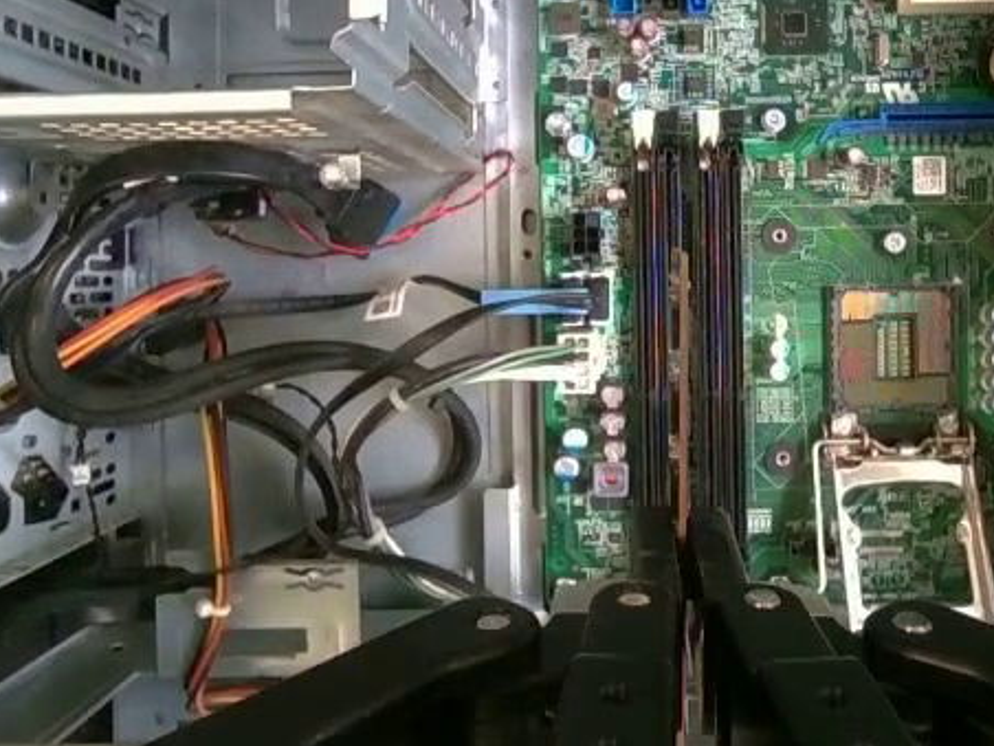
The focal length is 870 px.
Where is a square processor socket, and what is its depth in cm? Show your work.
Pixel: (891, 335)
Opposite edges: (891, 289), (891, 417)
Apparent size = 417 - 289 = 128 px
True size: about 4.3 cm
Distance from the camera = focal length * true size / apparent size = 870 * 4.3 / 128 = 29.2 cm
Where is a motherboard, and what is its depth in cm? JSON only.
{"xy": [902, 225], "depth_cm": 29.3}
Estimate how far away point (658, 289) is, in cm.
28.6
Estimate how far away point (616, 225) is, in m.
0.29
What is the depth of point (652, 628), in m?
0.11
